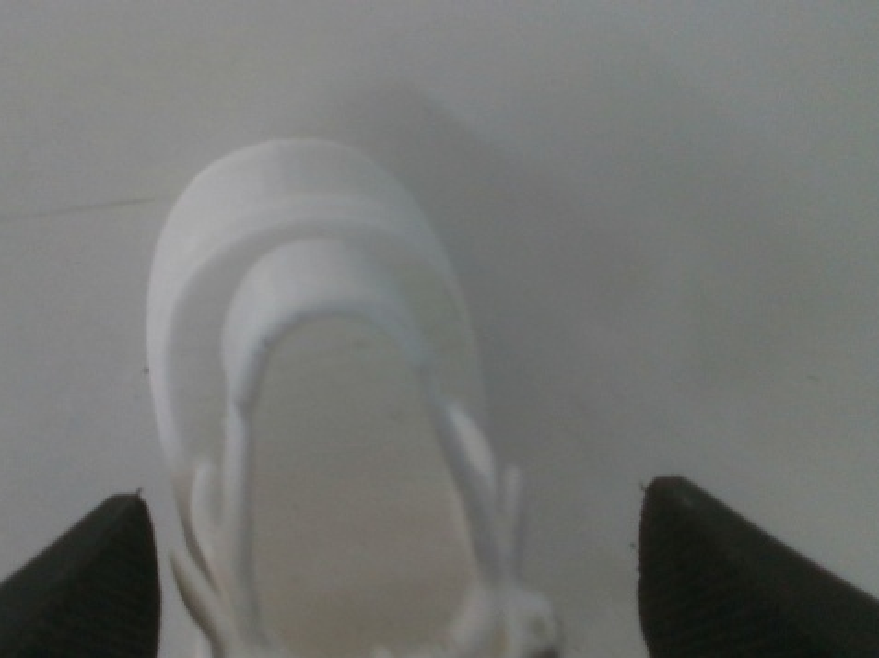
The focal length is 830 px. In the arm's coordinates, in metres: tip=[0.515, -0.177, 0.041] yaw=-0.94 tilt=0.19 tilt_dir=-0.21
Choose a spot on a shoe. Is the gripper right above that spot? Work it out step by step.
Shoe: at (323, 371)
Spot straight below the gripper: (398, 504)
Error right in the image ≈ -0.010 m
Error up in the image ≈ 0.021 m
Image right, in the arm's axes = (cos(yaw), sin(yaw)) = (cos(-0.94), sin(-0.94)) = (0.590, -0.808)
Image up, in the arm's axes = (-sin(yaw), cos(yaw)) = (0.808, 0.590)
Move = error right · image right + error up · image up = -0.010 · (0.590, -0.808) + 0.021 · (0.808, 0.590) = (0.011, 0.020) m
Goal = tip + move = (0.515, -0.177) + (0.011, 0.020) = (0.526, -0.157) m
Distance to move = √(0.011² + 0.020²) = 0.023 m
Lined up (within 0.02 m)? 0.023 ≥ 0.02, so no
